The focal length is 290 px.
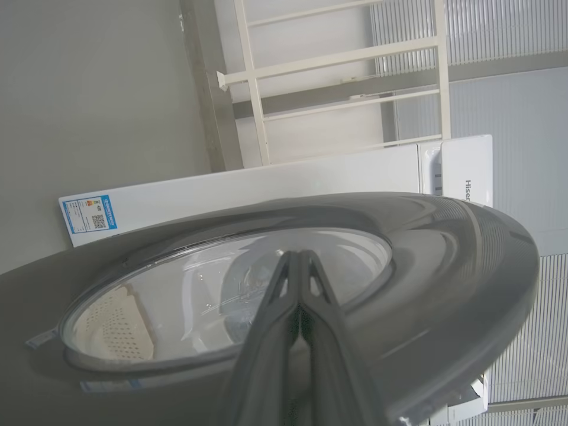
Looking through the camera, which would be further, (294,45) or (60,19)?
(294,45)

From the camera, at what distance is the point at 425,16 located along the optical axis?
3.345ft

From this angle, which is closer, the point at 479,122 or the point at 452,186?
the point at 452,186

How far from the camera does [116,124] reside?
717mm

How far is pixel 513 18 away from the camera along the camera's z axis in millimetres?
1021

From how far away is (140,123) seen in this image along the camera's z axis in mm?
786

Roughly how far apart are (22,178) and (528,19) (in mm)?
1649

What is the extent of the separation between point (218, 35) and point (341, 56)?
19.29 inches

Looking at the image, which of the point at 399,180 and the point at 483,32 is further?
the point at 483,32

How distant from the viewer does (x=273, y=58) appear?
1.149m

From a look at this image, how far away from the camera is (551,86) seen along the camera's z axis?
1.069m

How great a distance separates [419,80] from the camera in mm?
1091

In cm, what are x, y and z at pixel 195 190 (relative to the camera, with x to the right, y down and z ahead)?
(-15.4, -3.9, 52.1)

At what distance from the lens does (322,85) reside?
1.157m

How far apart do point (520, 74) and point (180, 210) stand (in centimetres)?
138.8

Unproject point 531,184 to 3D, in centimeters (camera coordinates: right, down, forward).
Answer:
(109.6, -12.6, 118.5)

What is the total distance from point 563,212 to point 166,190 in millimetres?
1619
